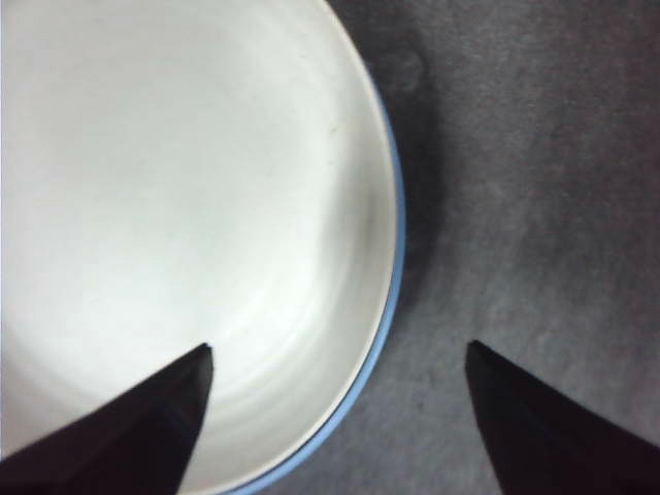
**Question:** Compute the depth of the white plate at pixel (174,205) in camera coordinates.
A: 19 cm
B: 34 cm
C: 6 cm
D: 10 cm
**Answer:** A

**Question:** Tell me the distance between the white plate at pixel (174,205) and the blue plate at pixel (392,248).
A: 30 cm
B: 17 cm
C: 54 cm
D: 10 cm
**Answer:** D

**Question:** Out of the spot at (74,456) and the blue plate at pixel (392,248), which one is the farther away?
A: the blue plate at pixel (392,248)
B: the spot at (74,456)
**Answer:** A

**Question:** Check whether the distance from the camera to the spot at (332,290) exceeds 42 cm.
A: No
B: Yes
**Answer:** A

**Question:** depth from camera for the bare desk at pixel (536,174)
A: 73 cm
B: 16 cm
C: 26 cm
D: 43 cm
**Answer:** B

